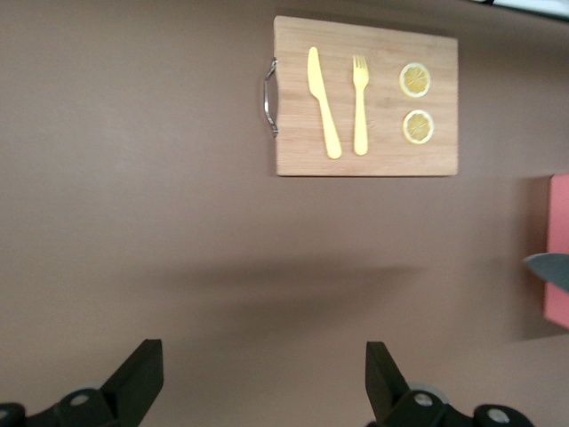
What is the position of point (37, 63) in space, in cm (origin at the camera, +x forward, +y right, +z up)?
(45.0, -32.8, 20.2)

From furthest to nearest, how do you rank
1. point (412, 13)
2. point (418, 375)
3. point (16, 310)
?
point (418, 375)
point (412, 13)
point (16, 310)

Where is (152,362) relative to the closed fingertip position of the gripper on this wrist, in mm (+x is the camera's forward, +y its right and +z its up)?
(-24, -45, 3)

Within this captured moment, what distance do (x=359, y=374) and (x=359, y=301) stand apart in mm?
132

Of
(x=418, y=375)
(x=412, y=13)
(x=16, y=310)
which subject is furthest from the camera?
(x=418, y=375)

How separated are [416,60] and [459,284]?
0.41 metres

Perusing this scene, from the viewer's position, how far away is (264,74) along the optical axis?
1.748 ft

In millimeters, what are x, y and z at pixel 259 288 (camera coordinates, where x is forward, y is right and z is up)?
(551, -45, -114)

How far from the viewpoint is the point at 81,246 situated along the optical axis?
0.48m

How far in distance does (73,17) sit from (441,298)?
738 mm

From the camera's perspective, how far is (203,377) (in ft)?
1.75

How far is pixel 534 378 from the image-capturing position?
2.379 feet

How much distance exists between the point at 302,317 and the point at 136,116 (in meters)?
0.40

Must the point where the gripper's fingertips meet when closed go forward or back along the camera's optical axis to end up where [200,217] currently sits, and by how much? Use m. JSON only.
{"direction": "forward", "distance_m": 0.356}

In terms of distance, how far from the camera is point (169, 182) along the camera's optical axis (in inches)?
19.86

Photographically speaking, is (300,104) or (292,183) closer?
(300,104)

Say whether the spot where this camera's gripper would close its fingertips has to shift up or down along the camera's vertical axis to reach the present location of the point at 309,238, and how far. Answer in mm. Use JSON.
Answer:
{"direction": "up", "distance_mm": 27}

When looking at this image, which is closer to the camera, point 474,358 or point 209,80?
point 209,80

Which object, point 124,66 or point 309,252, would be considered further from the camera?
point 309,252

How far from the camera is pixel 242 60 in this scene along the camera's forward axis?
1.716 ft

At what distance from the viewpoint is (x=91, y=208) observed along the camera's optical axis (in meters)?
0.48

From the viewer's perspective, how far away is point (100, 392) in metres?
0.11

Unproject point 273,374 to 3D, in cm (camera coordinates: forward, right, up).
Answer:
(56.6, -2.3, -25.8)

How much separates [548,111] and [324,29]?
0.50 metres

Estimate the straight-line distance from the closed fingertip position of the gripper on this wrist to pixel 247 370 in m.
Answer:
0.43

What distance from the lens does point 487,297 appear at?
2.221 feet

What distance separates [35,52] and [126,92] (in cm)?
11.7
